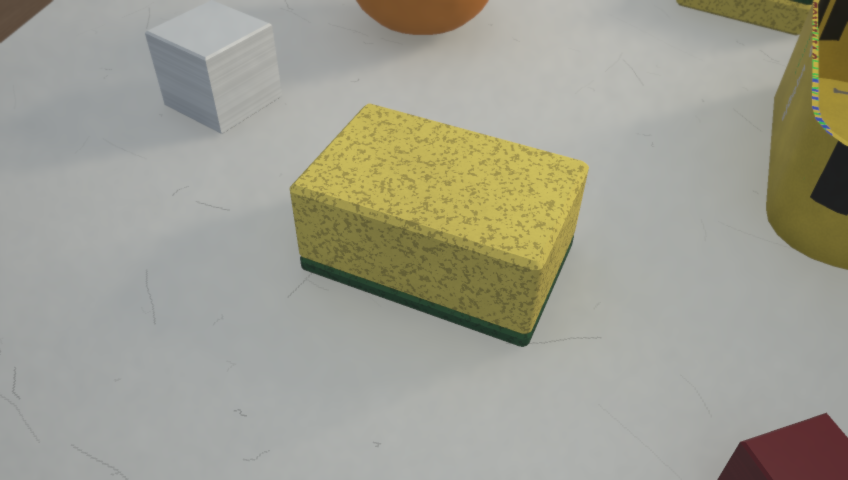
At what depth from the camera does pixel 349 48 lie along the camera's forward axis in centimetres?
38.5

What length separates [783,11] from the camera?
395mm

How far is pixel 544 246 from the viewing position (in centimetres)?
22.1

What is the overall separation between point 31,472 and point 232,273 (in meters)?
0.09

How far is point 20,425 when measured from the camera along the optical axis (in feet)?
0.72

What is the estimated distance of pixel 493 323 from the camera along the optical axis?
0.789 ft

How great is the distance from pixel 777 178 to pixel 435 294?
151 millimetres

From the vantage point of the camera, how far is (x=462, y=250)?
0.735ft

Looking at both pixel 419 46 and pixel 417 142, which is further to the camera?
pixel 419 46

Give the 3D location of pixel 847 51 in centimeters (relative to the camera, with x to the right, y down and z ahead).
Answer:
(20.6, -9.2, 35.2)

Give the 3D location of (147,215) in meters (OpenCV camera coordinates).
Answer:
(-0.110, -0.010, 0.288)

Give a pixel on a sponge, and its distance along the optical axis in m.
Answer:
(440, 219), 0.229 m

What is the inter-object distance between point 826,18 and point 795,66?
43 mm

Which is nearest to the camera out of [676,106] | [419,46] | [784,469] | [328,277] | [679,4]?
[784,469]

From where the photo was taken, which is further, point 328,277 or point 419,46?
point 419,46

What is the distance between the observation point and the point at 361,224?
236 mm

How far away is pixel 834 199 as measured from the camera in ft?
0.84

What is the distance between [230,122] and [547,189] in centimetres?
16.0
